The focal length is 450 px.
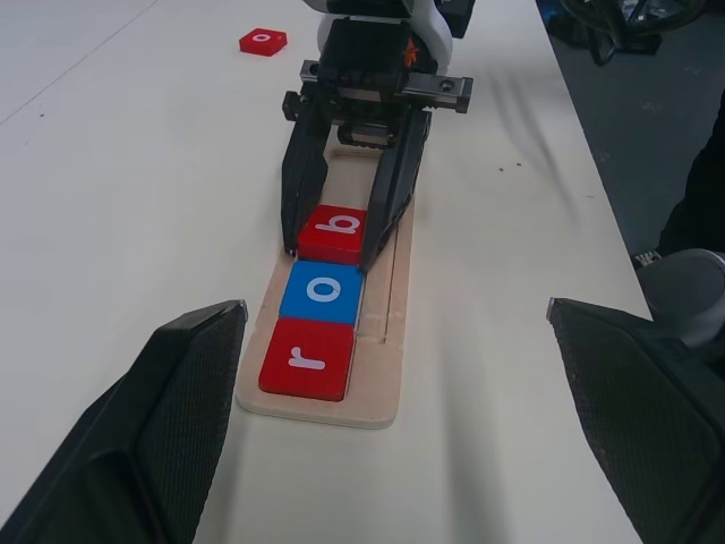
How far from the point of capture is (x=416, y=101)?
0.197 meters

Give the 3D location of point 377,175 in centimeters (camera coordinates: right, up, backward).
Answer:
(0.7, 4.5, -19.8)

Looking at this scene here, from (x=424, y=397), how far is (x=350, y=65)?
0.464ft

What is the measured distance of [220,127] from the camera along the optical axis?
0.289m

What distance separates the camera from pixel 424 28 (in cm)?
19.3

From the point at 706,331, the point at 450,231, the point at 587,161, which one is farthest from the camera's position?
the point at 706,331

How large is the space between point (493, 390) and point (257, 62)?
12.44 inches

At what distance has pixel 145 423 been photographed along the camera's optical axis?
0.061 m

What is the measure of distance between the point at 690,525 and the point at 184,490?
7.5 cm

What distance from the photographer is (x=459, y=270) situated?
0.208 m

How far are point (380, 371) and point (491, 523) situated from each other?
61 mm

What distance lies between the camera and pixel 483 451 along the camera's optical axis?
15.4 cm

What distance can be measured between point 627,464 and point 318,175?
17.4cm

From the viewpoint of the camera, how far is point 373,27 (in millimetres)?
193

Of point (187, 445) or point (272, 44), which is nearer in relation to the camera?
point (187, 445)

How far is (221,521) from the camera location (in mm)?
139

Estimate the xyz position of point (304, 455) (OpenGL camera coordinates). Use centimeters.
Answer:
(-2.0, -6.1, -15.3)

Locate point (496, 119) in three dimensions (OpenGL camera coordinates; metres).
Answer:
(0.091, 0.106, -0.299)

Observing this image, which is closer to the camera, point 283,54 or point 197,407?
point 197,407

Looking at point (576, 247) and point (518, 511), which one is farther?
point (576, 247)

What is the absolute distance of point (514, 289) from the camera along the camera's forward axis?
0.659ft

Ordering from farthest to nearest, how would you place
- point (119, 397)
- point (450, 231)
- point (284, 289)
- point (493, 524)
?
point (450, 231) > point (284, 289) > point (493, 524) > point (119, 397)
